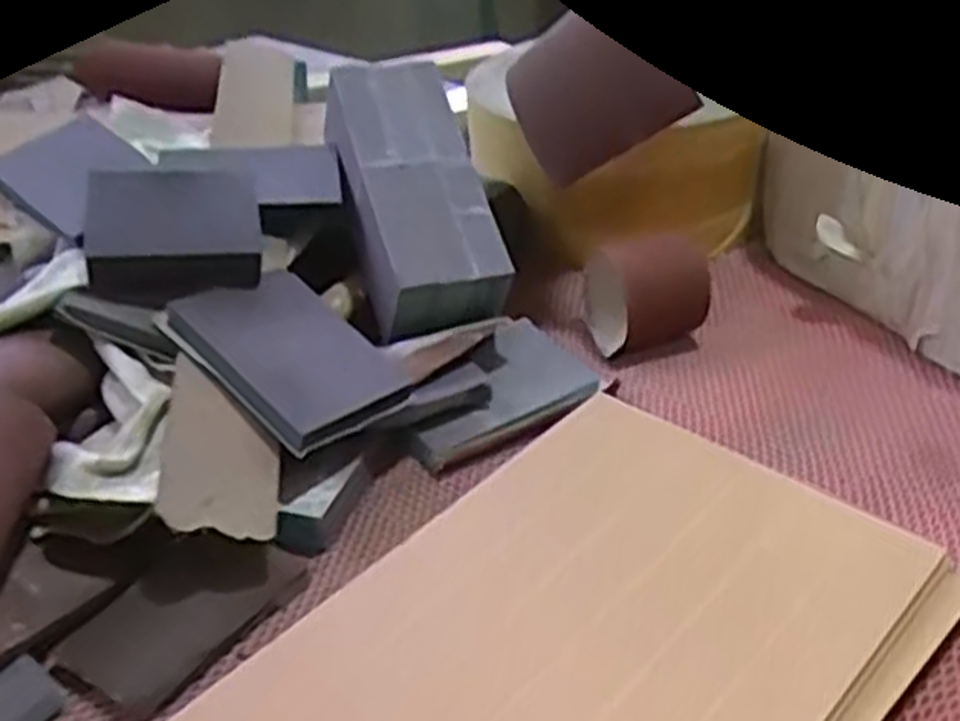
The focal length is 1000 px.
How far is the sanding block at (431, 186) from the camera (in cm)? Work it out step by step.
Edge pixels: (381, 65), (452, 327)
Real size ≈ 18.0 cm
Size in pixels = √((452 − 381)² + (327 − 65)²) = 271 px
Distance = focal length × real size ÷ size in pixels = 1000 × 18.0 ÷ 271 = 66.4 cm
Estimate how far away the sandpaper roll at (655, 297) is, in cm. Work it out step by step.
Edge pixels: (583, 297), (710, 297)
Real size ≈ 8.4 cm
Size in pixels = 710 − 583 = 127 px
Distance = focal length × real size ÷ size in pixels = 1000 × 8.4 ÷ 127 = 66.1 cm
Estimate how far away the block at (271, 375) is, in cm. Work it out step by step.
Edge pixels: (210, 289), (358, 429)
Real size ≈ 11.7 cm
Size in pixels = √((358 − 210)² + (429 − 289)²) = 204 px
Distance = focal length × real size ÷ size in pixels = 1000 × 11.7 ÷ 204 = 57.4 cm
